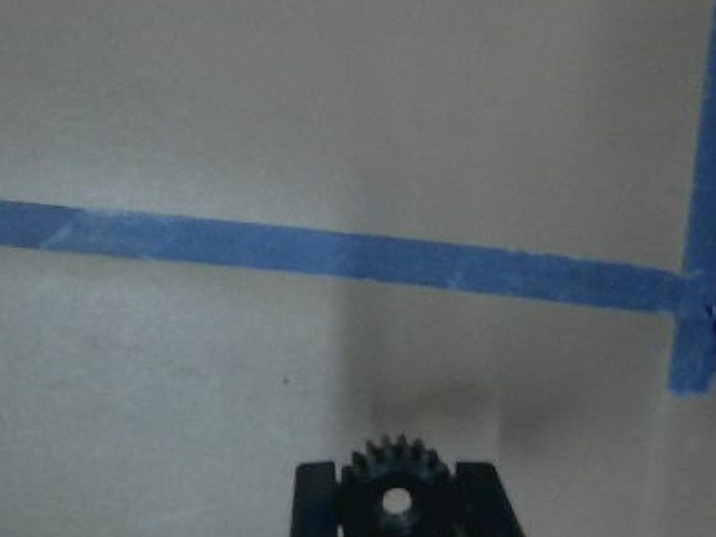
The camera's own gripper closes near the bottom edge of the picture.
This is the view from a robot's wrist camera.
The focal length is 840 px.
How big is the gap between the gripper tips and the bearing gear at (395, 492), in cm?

Roughly 0.4 centimeters

